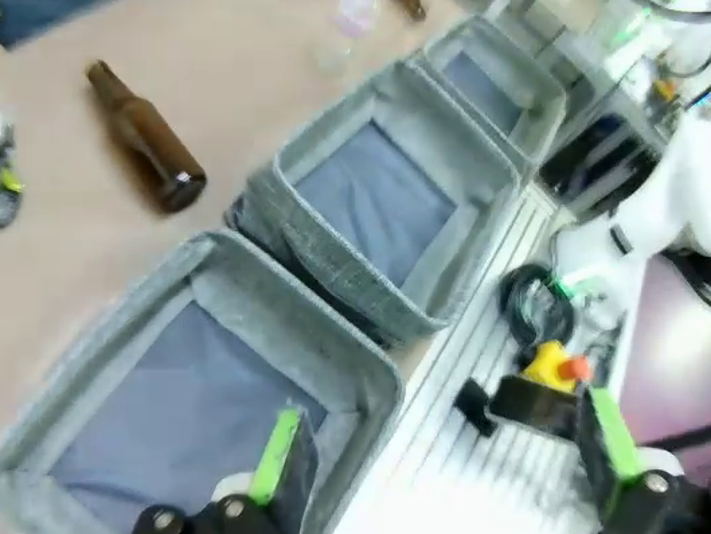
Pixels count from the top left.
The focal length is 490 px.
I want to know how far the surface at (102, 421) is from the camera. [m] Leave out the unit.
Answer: 0.347
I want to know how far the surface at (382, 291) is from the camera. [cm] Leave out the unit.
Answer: 41.9
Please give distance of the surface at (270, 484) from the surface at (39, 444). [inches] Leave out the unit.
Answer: 12.2
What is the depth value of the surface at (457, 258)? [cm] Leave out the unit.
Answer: 53.7
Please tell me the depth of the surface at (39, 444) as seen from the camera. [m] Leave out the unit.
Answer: 0.301
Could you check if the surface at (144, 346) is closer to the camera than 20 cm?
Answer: no
